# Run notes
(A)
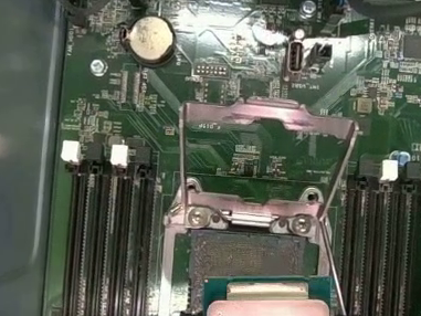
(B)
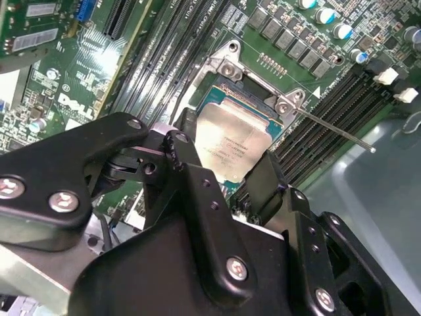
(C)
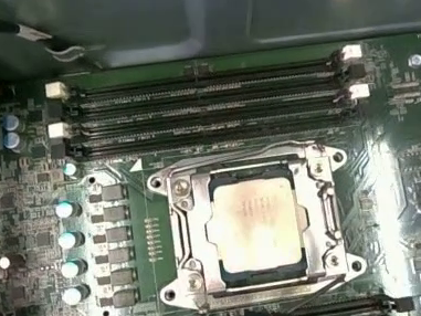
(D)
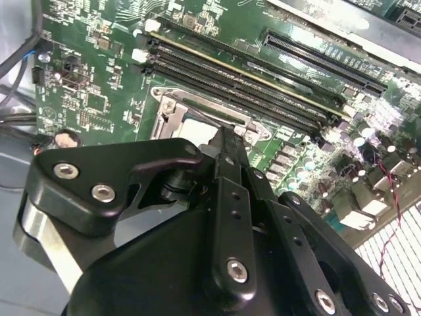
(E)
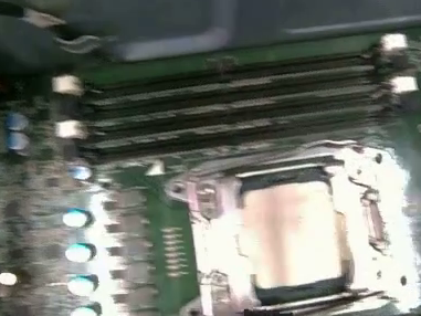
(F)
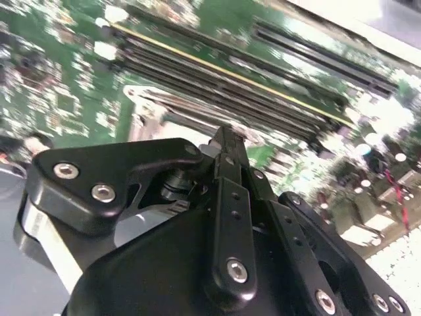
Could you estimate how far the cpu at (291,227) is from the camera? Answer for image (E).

0.190 m.

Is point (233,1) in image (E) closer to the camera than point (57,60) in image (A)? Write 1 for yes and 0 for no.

1

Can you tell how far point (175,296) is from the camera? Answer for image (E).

0.194 m.

